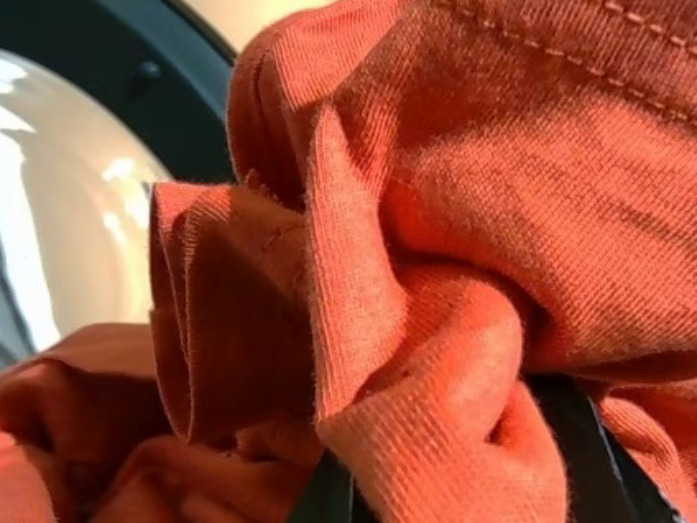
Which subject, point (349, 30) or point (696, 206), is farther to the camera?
point (349, 30)

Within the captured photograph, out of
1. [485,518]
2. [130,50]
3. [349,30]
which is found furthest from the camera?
[130,50]

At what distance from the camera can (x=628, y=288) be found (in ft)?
0.252

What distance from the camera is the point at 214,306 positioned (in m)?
0.109

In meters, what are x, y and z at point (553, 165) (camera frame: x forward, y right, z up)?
(0.079, 0.025, 0.012)

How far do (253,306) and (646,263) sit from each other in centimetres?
6.2

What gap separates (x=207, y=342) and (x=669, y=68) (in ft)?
0.264

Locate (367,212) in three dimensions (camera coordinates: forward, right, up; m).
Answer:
(0.087, 0.003, 0.006)

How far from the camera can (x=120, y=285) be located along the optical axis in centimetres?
33.3

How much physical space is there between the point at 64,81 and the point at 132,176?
5.1cm

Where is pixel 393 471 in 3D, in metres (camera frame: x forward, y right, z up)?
(0.070, 0.005, -0.023)

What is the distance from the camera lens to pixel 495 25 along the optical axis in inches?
3.13

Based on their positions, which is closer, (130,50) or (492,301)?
(492,301)

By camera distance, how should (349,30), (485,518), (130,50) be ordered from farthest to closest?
(130,50)
(349,30)
(485,518)

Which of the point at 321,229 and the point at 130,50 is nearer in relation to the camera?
the point at 321,229

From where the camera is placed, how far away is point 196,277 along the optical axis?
0.352ft

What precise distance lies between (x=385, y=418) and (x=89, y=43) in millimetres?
267

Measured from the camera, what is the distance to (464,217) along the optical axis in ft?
0.269

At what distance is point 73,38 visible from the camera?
0.290 meters

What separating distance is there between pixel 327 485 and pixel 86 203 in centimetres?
28.2

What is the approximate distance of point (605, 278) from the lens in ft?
0.252

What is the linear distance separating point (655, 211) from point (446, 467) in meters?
0.040

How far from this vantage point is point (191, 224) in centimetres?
10.5
